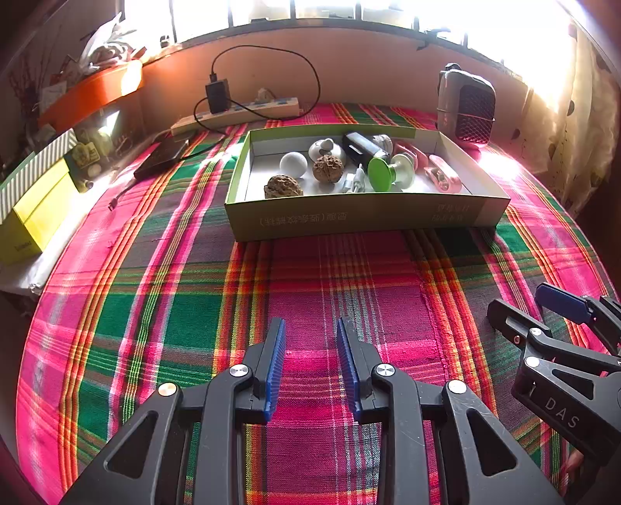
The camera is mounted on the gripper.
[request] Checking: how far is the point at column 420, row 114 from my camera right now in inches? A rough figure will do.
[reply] about 17 in
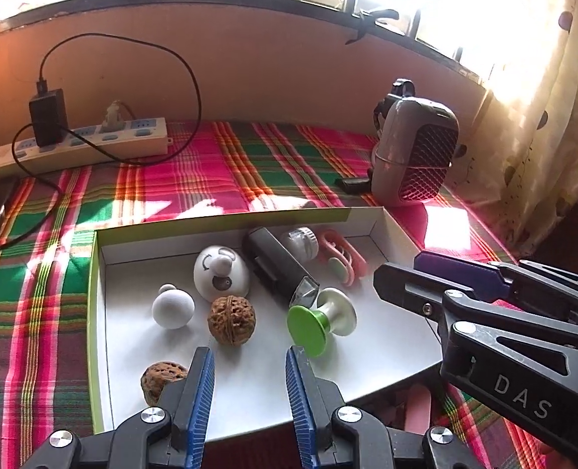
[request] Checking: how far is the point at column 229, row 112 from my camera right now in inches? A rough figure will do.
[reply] about 18 in
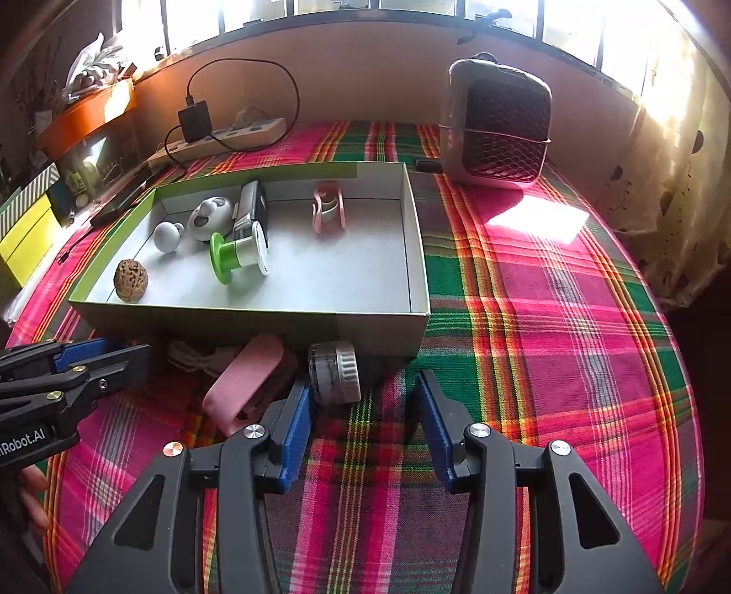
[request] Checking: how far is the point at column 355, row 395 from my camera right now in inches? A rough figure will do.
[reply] about 4 in
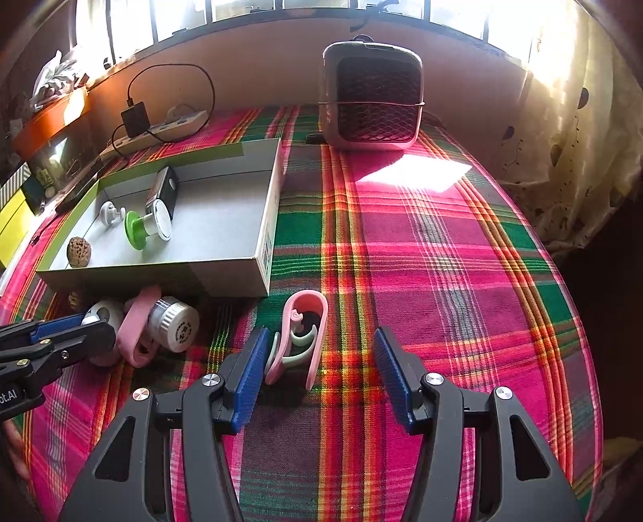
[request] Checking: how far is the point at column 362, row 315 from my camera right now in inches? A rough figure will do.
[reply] about 5 in
